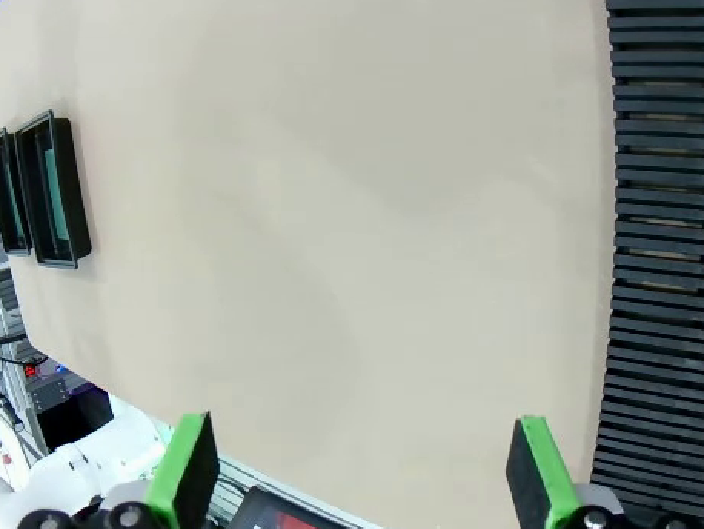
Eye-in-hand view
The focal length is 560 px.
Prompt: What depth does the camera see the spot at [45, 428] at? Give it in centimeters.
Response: approx. 229 centimeters

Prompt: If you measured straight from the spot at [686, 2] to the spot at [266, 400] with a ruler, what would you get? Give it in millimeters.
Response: approx. 432 millimeters

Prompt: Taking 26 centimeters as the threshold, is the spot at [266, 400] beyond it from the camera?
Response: yes

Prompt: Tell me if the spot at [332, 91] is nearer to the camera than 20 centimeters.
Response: no

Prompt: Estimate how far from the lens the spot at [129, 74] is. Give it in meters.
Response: approx. 0.48 meters

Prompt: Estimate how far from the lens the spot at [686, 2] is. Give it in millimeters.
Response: approx. 189 millimeters

